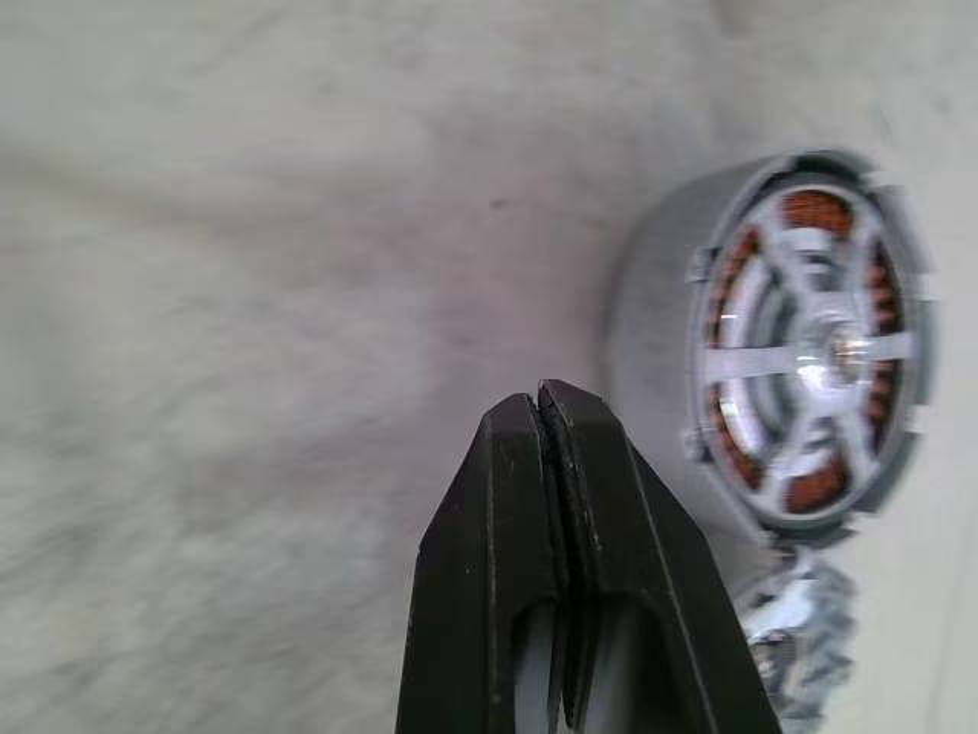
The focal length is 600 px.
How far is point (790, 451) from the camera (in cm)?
14.0
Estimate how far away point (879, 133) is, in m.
0.203
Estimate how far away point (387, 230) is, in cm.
11.8
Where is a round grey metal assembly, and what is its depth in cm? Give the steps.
Location: (769, 350)
Edge pixels: (768, 159), (768, 540)
Apparent size = 540 − 159 = 381 px
Physical size ≈ 8.6 cm
Distance = focal length × physical size / apparent size = 600 × 8.6 / 381 = 13.5 cm
